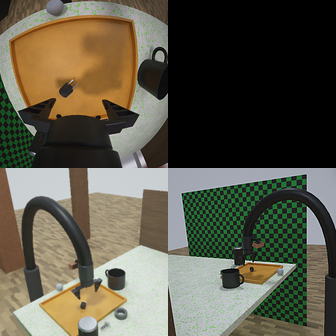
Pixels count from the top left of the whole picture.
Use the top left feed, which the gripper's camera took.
From the lens, the ball at 55,7 is about 0.082 m away.
From the lens, the tray at 79,58 is about 0.152 m away.
From the lens, the surface at 16,118 is about 0.380 m away.
From the lens, the charger at 66,89 is about 0.148 m away.
From the lens, the mug at 154,74 is about 0.116 m away.
